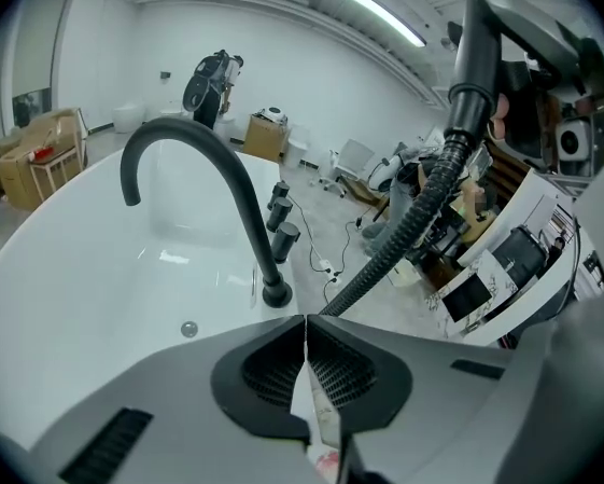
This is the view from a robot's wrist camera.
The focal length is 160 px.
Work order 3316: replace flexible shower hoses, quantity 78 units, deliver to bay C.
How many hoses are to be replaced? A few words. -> 78 units
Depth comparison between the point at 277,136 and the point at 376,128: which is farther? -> The point at 376,128
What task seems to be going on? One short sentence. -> A gripper seems to be working at a bathtub, perhaps to clean or rinse it.
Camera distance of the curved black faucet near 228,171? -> 15 cm
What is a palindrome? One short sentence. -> A palindrome is a word or phrase that reads the same forwards and backwards.
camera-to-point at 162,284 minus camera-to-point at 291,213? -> -113 cm
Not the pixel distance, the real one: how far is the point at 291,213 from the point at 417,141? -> 405 cm
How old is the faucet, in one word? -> Unknown
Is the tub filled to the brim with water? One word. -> No
